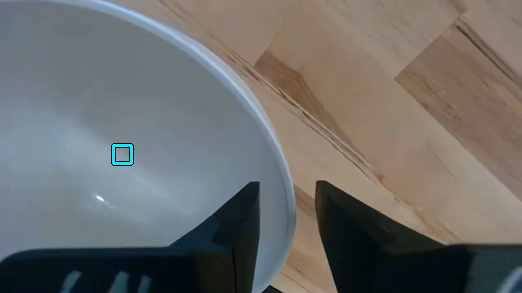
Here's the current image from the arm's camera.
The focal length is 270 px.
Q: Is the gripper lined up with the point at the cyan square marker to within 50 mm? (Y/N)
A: N
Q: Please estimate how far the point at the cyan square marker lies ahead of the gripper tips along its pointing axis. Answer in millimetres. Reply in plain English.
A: Along where the gripper points, the separation between its tips and the point at the cyan square marker is 44 mm.
